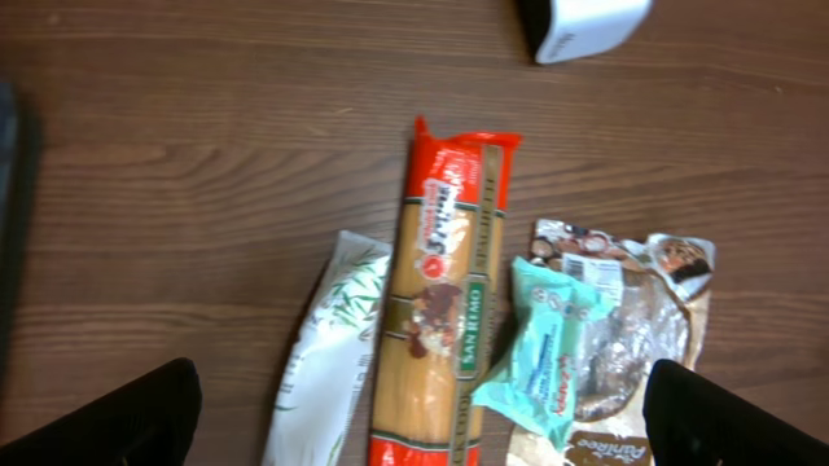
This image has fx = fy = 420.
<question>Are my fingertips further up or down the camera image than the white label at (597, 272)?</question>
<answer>down</answer>
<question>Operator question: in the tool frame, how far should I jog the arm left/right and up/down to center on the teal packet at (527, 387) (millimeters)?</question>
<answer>83 mm right; 165 mm down</answer>
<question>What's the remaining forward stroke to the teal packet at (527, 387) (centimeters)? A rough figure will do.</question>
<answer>approximately 16 cm</answer>
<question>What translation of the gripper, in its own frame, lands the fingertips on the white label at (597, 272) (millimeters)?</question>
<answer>153 mm right; 111 mm down; 232 mm forward</answer>
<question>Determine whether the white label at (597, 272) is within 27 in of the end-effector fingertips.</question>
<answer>yes</answer>
